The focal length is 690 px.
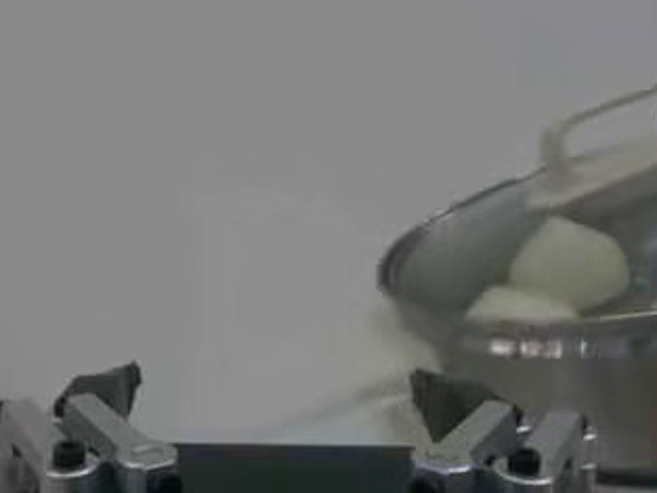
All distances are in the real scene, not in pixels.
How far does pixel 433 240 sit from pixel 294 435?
32.7cm

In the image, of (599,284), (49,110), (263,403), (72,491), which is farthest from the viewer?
(263,403)

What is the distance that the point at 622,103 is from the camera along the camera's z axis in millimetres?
725

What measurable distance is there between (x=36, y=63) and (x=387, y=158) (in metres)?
0.364

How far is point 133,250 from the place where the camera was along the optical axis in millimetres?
693

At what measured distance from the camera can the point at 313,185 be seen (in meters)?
0.704

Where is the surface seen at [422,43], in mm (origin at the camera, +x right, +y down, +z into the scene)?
(92, -202, 693)

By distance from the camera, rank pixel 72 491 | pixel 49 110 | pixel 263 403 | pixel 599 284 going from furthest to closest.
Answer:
pixel 263 403, pixel 49 110, pixel 599 284, pixel 72 491

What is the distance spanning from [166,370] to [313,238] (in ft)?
0.677

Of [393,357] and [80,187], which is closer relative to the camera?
[80,187]

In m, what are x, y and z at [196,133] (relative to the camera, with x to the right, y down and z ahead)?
(-0.134, -0.114, 0.682)

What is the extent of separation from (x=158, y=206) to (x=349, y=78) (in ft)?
0.757

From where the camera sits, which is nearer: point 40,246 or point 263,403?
point 40,246

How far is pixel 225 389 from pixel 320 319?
123 millimetres

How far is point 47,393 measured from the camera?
2.314ft

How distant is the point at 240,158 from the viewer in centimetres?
69.1

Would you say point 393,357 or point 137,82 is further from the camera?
point 393,357

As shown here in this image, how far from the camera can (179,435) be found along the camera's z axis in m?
0.726

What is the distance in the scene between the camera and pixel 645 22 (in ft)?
2.345

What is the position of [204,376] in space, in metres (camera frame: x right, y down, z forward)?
(-0.131, 0.136, 0.721)

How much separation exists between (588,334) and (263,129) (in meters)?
0.452

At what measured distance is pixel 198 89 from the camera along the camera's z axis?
675 mm

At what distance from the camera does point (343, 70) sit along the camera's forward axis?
68.8cm
